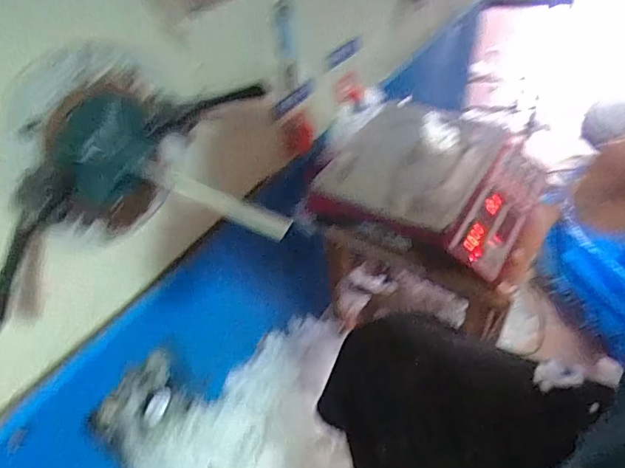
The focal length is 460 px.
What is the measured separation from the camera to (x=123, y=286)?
1.807 feet

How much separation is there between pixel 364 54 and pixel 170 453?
733mm

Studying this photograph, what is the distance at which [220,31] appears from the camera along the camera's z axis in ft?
1.953

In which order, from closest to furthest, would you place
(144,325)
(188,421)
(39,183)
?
(39,183)
(144,325)
(188,421)

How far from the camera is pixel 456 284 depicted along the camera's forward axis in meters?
0.680

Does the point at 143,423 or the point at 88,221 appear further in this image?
the point at 143,423

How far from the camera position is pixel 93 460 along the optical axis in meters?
0.631

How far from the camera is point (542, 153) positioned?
174.7 cm

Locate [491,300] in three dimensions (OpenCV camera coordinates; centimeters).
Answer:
(25.9, 9.6, 66.7)

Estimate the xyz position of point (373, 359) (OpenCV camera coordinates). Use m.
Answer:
(0.098, 0.203, 0.744)

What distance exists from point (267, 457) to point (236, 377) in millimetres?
140

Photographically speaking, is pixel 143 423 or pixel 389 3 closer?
pixel 143 423

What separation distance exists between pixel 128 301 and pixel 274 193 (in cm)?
26.6

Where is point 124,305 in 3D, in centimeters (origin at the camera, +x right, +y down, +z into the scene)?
(-23.1, 8.8, 56.6)

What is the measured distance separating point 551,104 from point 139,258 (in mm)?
1655

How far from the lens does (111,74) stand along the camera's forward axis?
0.412m

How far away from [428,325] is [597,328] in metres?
0.522

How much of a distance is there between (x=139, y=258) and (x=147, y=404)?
10.21 inches

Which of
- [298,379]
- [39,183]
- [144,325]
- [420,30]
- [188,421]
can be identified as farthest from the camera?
[420,30]

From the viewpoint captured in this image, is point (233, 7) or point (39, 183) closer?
point (39, 183)

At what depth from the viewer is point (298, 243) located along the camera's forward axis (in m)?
0.809

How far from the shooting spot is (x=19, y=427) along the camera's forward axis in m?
0.500

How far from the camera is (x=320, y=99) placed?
748 mm
